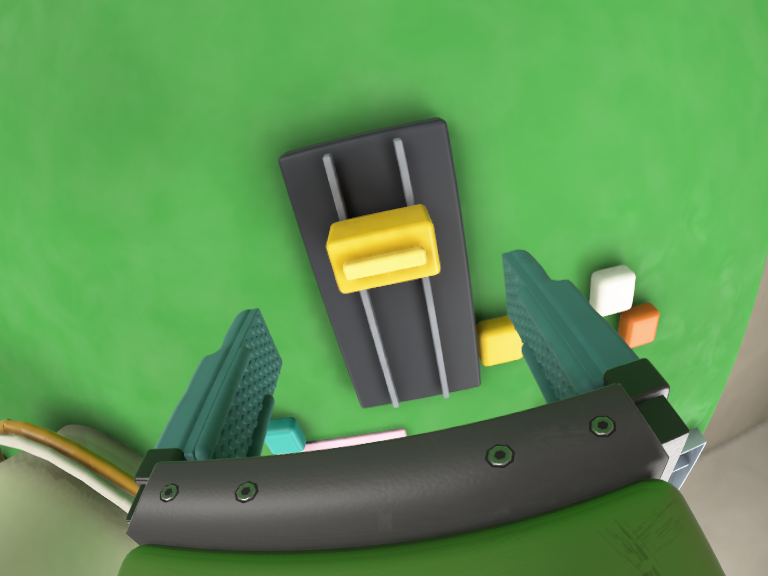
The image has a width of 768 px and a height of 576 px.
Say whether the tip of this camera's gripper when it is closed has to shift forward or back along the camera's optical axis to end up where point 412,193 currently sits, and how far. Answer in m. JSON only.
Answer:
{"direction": "forward", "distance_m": 0.044}

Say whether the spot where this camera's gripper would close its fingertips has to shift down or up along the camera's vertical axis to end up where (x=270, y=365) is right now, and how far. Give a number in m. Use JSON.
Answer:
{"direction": "down", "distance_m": 0.021}

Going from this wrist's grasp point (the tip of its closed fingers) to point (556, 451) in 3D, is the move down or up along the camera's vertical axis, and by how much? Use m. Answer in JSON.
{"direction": "down", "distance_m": 0.016}

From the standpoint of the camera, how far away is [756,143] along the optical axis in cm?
20.0

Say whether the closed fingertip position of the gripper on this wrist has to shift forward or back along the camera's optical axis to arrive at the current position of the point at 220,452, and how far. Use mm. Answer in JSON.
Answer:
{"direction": "back", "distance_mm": 56}

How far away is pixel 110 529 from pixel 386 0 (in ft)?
1.393

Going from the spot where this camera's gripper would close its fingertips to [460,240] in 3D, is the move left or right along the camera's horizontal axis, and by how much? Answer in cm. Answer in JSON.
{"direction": "right", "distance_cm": 4.3}

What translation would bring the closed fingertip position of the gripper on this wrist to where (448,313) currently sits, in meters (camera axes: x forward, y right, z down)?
(0.090, 0.040, 0.007)

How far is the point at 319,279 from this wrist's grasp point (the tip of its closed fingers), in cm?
8.6

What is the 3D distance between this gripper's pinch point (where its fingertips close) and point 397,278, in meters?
0.037

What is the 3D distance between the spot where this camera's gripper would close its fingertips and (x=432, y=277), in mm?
84

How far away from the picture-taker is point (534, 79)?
191mm

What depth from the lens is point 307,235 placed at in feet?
0.705

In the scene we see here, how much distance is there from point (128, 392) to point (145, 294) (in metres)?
0.117

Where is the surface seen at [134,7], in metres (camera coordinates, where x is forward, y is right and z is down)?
(0.157, -0.144, -0.162)

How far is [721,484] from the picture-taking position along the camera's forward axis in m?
1.524

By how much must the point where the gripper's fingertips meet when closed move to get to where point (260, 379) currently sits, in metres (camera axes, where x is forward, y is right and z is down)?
(-0.018, -0.045, 0.024)

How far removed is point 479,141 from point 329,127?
0.084 m

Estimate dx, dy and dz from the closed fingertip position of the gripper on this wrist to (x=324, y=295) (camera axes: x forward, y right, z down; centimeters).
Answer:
(8.1, -3.6, -0.5)

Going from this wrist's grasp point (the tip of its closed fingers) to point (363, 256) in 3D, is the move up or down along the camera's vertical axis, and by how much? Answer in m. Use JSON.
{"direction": "up", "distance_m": 0.024}
